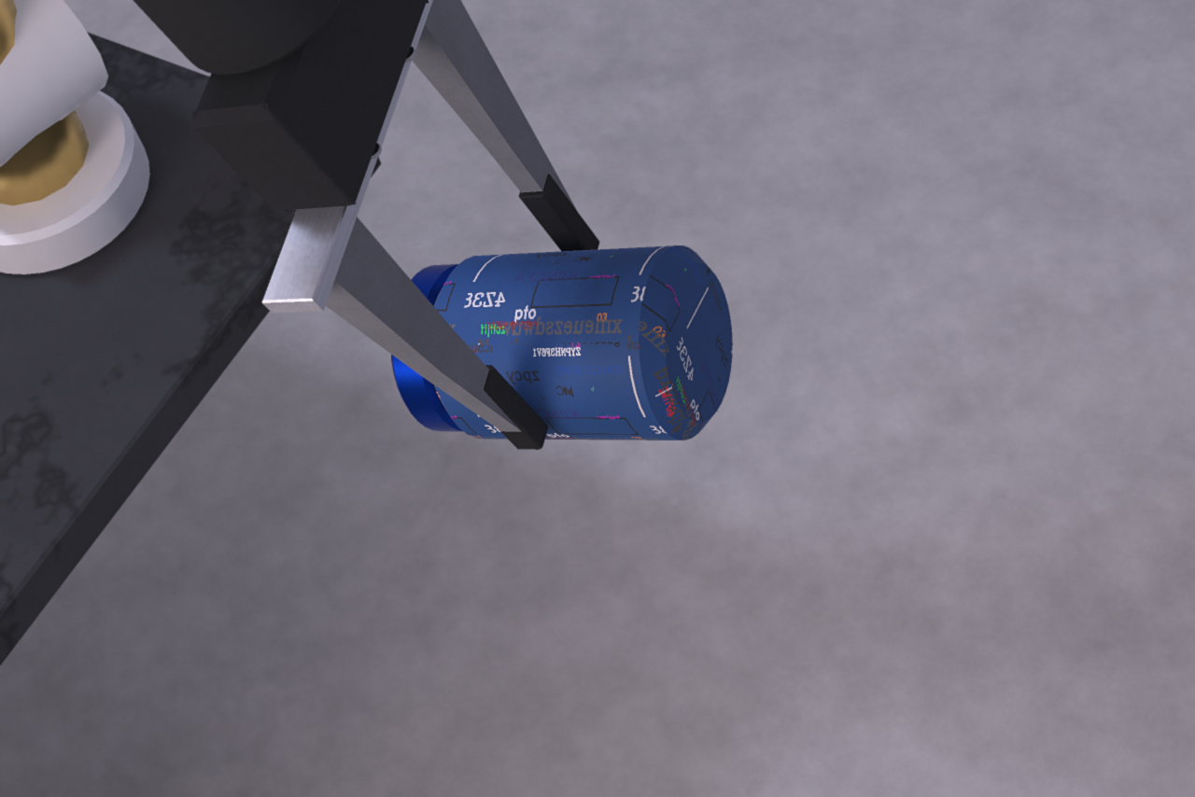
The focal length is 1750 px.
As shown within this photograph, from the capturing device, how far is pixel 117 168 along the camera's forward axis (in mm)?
1001

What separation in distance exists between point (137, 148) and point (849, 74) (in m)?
1.09

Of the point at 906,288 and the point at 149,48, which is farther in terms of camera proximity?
the point at 149,48

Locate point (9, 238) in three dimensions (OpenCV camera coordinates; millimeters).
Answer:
(-329, -90, 983)

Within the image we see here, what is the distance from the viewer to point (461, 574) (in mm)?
1661

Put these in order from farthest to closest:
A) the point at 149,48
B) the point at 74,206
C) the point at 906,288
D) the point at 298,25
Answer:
1. the point at 149,48
2. the point at 906,288
3. the point at 74,206
4. the point at 298,25

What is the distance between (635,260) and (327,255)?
0.414ft

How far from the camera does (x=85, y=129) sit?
40.18 inches

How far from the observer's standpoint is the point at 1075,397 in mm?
1686

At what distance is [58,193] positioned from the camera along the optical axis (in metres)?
1.00

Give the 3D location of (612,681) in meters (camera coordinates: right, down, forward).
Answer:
(0.014, 0.256, 1.583)

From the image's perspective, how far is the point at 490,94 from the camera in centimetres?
54.8

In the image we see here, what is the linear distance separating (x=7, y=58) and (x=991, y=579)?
3.309 ft

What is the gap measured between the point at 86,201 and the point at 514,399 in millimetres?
515

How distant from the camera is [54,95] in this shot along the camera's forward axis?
943 mm

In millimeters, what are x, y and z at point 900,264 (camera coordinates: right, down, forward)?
(310, -137, 1796)

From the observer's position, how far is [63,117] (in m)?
0.97

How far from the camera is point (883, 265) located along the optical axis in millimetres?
1798

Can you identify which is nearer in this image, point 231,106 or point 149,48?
point 231,106

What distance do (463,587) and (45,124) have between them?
791 millimetres

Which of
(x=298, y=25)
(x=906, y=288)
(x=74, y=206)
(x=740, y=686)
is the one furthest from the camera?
(x=906, y=288)

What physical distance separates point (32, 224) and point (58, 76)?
9.3cm

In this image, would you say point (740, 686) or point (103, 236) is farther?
point (740, 686)
